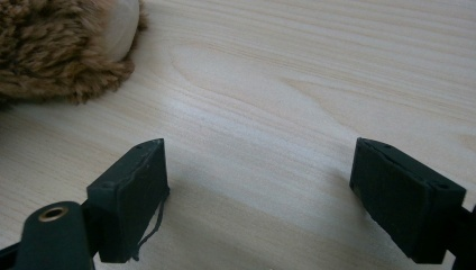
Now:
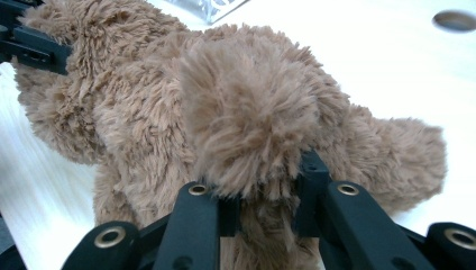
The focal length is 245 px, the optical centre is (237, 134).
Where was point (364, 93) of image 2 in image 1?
out of view
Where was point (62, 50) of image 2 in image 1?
out of view
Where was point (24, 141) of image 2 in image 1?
out of view
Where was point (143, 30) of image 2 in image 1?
out of view
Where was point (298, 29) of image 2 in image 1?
out of view
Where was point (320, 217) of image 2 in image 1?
on the gripper
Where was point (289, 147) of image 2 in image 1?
out of view
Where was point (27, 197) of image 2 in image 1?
out of view
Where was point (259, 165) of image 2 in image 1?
out of view
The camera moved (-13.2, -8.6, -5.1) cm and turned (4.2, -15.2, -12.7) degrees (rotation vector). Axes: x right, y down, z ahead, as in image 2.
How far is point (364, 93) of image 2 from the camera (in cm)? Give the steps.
Match in image 1: out of view, so can't triangulate
Estimated depth ≈ 26.6 cm
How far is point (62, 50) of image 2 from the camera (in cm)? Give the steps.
Match in image 1: out of view, so can't triangulate
Estimated depth ≈ 14.3 cm
